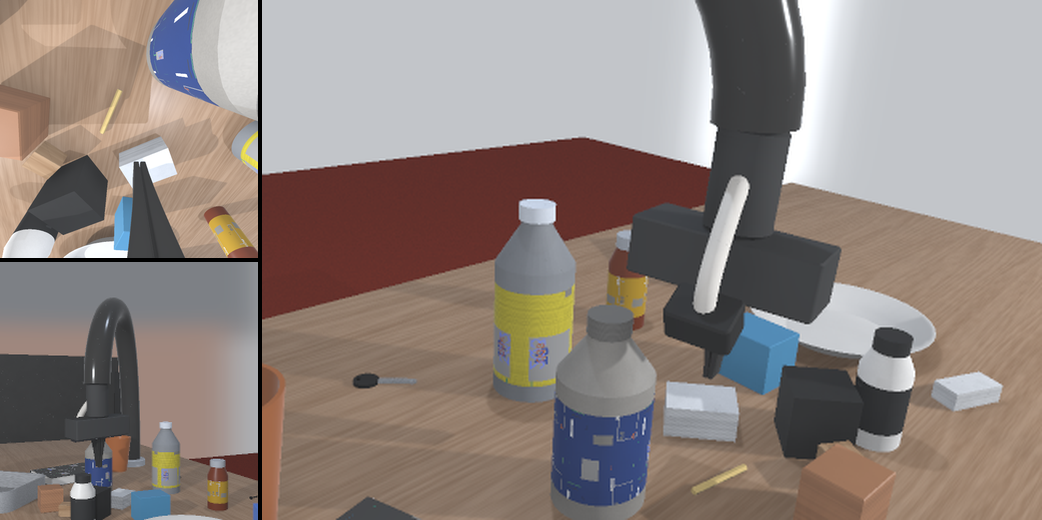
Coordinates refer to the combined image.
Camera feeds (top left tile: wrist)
**Question:** Depth ordering question: the spot at (60, 188) in front of the bottle at pixel (209, 52) relative to the camera?
**Answer:** no

**Question:** Depth difference? the block at pixel (152, 158) vs. the cube at pixel (22, 122). Answer in cm. Roughly is fine. Spell it out.
**Answer:** five centimetres

**Question:** How far from the camera would you say the spot at (44, 163) is? Answer in cm. Roughly is fine. Spell it out.
**Answer:** fourteen centimetres

